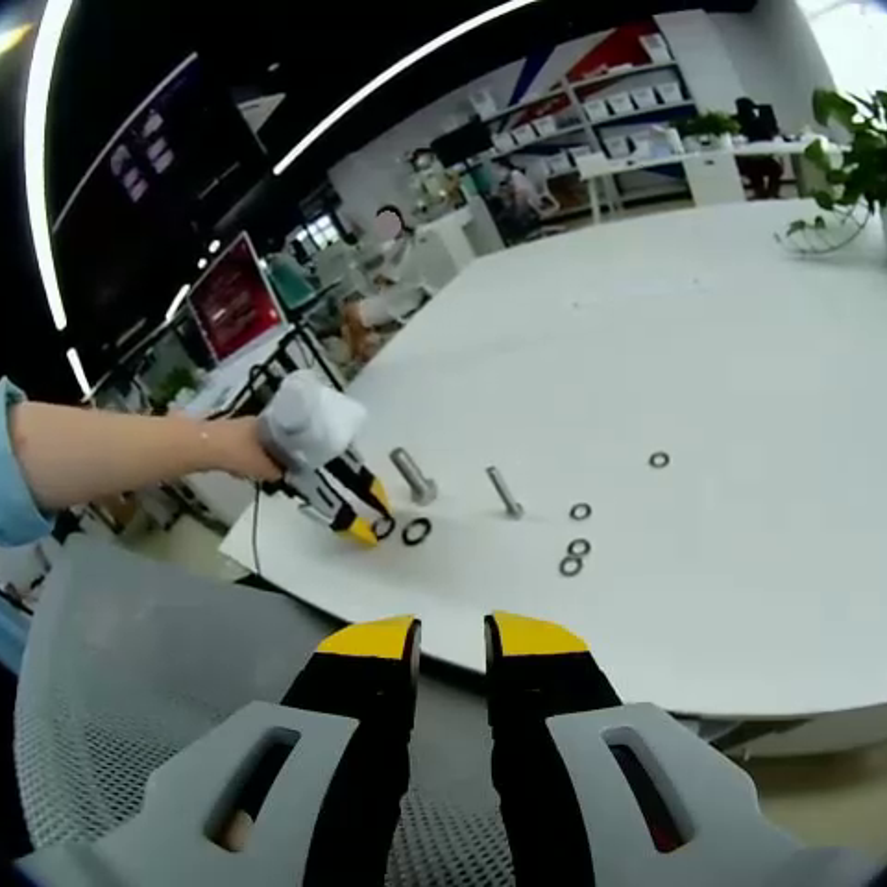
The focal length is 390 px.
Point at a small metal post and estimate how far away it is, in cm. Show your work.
Pixel: (425, 490)
Endpoints: (390, 456), (432, 501)
Size in pixels = sqrt((432 - 390)**2 + (501 - 456)**2) = 62 px
True size ~ 7.0 cm
Depth = focal length * true size / size in pixels = 390 * 7.0 / 62 = 44.0 cm
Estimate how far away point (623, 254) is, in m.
0.729
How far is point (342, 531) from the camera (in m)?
0.390
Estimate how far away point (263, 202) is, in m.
3.807
